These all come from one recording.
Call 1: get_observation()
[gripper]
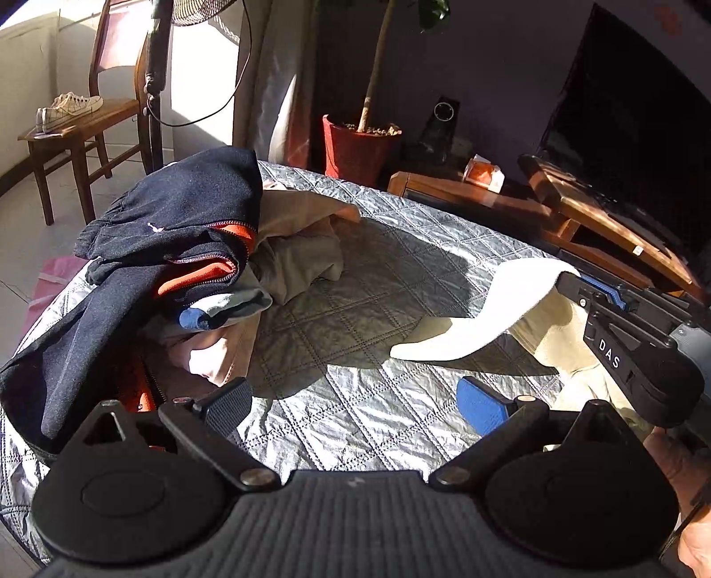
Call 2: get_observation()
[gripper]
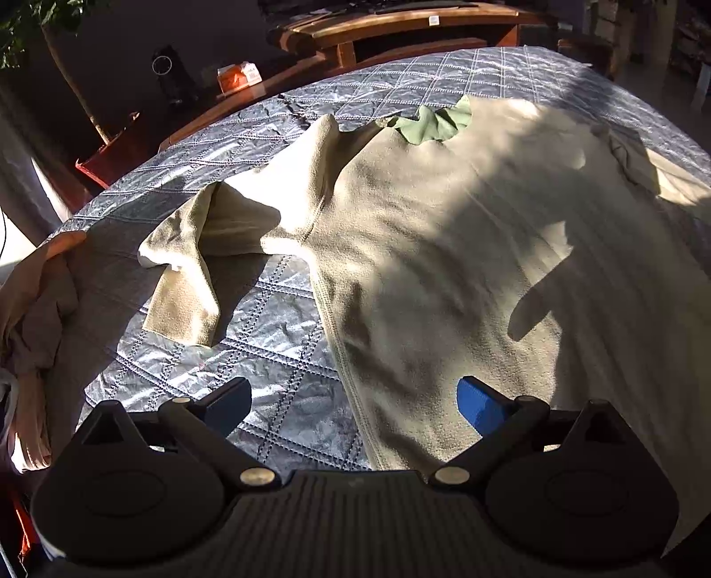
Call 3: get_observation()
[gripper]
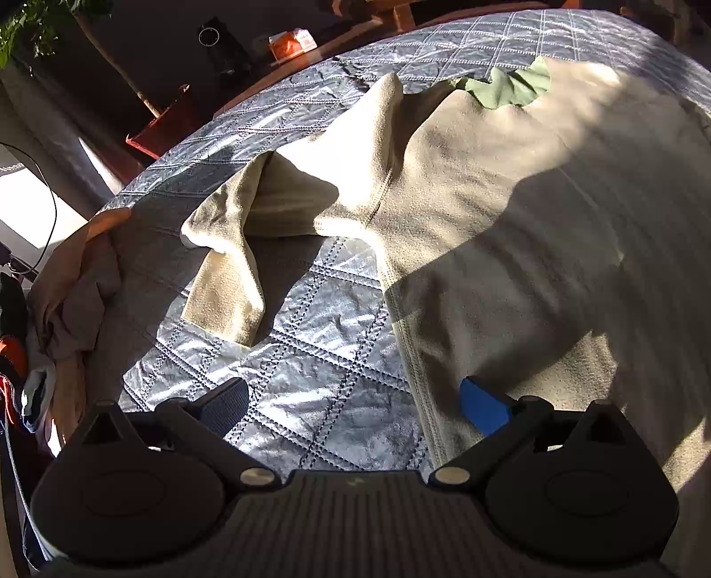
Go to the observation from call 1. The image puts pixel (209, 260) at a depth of 9.3 in.
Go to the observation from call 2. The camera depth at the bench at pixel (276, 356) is 8.4 in.
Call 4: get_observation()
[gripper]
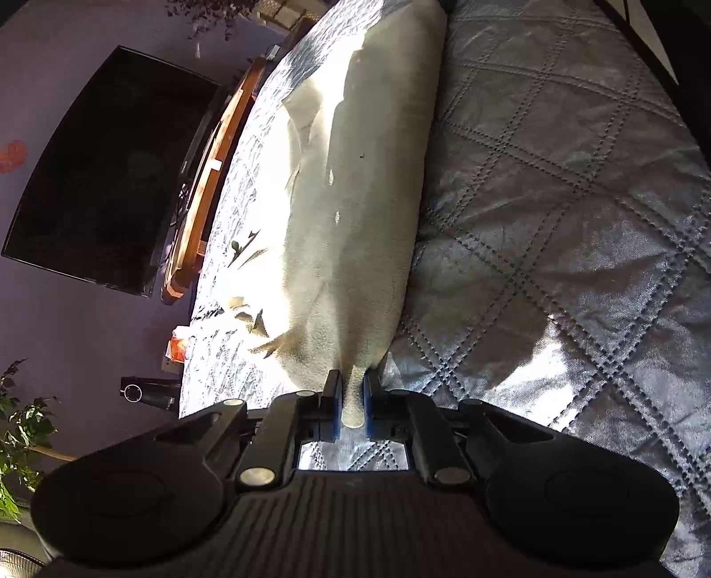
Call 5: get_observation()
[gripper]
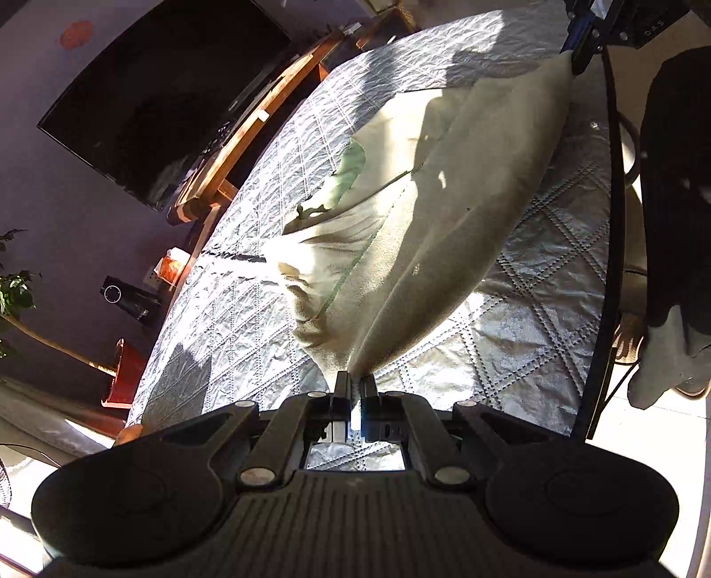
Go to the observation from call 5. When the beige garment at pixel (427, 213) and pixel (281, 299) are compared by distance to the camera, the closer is the beige garment at pixel (427, 213).
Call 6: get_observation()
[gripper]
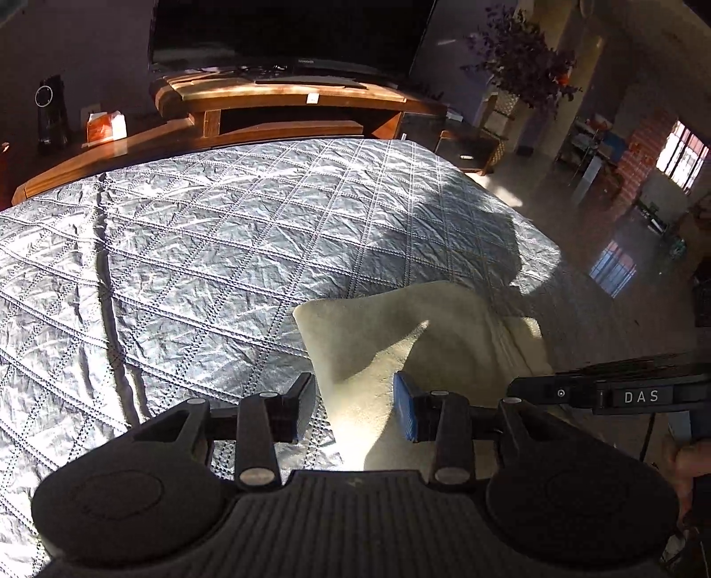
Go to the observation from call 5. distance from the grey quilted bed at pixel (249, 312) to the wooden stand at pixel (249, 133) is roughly 37.3 in
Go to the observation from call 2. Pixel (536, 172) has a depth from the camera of 10.2 in.
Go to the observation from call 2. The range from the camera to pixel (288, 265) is 10.0 in.
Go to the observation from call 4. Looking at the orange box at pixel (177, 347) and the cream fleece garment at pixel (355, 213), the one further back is the orange box.
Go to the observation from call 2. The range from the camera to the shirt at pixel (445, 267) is 8.7 in.
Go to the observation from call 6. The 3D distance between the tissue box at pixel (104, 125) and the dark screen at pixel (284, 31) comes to 24.7 in.
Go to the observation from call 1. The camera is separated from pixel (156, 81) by 24.2 in.
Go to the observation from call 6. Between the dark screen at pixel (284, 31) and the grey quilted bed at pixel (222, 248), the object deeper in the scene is the dark screen.
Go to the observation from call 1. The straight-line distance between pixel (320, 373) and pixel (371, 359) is 2.1 in.
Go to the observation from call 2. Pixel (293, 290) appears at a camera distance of 9.4 in.
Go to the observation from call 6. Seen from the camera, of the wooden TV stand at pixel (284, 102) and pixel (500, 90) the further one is pixel (500, 90).
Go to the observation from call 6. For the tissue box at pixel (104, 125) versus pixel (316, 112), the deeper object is pixel (316, 112).
